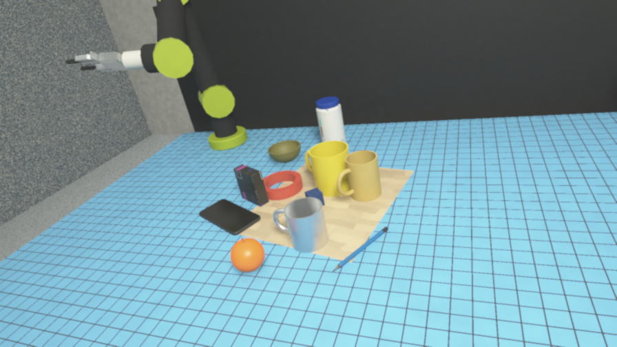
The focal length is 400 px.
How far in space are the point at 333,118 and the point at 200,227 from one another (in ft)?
1.47

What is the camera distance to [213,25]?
1336 mm

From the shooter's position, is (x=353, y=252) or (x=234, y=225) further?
(x=234, y=225)

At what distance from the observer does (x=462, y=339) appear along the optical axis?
0.52m

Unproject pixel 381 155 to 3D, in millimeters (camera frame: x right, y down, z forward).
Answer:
(191, -46, 1037)

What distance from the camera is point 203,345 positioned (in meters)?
0.59

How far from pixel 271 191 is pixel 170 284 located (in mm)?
306

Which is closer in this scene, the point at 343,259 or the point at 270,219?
the point at 343,259

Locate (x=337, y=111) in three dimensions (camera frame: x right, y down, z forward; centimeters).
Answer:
(7.7, -16.6, 106.1)

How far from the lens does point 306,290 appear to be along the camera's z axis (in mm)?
655

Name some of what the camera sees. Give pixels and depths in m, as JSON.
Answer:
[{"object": "mug", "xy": [361, 176], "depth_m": 0.828}, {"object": "jar", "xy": [330, 119], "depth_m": 1.063}]

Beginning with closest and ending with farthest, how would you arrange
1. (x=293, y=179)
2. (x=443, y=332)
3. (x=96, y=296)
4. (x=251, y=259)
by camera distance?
(x=443, y=332) < (x=251, y=259) < (x=96, y=296) < (x=293, y=179)

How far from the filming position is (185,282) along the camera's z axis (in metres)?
0.73

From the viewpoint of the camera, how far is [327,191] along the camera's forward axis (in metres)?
0.90

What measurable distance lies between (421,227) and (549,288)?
0.23m

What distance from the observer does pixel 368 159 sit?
877 mm

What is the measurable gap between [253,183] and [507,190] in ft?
1.76

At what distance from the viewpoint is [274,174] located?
3.286 ft
